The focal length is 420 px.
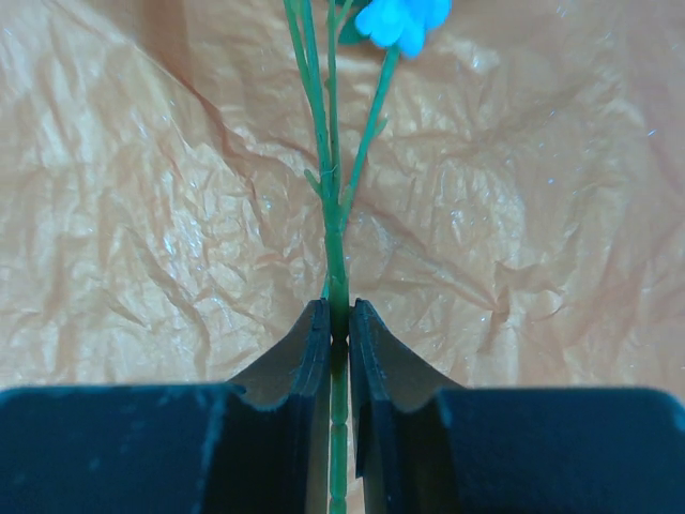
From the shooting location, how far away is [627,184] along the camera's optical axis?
250 mm

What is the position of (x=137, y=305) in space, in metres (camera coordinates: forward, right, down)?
(0.250, -0.123, 0.028)

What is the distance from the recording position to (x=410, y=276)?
0.832 feet

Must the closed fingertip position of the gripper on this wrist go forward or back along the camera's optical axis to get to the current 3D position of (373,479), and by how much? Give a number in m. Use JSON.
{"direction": "back", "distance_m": 0.075}

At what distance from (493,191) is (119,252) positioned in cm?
22.6

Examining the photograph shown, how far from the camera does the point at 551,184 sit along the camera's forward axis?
9.77 inches

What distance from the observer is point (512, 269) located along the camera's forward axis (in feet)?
0.83

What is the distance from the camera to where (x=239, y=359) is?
26.0 centimetres

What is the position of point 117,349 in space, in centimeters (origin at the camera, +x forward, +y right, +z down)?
(25.4, -13.8, 5.5)

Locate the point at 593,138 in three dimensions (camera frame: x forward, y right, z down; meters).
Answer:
(0.247, 0.152, -0.073)

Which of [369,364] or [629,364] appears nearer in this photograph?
[369,364]

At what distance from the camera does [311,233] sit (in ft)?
0.81

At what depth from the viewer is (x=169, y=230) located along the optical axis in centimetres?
24.3

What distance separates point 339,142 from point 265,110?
0.05 m

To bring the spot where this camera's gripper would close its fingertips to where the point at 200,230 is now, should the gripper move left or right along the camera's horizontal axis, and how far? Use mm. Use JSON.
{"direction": "left", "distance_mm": 81}

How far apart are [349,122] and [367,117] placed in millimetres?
11

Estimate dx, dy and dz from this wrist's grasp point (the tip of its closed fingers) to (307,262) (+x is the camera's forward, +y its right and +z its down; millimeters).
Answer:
(101, -19, -16)

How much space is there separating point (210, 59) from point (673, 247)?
12.08 inches

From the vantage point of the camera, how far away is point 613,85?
24.5cm

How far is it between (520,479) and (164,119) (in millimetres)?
246

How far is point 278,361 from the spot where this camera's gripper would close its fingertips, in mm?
61

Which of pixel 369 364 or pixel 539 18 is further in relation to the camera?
pixel 539 18

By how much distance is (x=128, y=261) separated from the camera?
24.5cm

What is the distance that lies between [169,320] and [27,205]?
104 mm
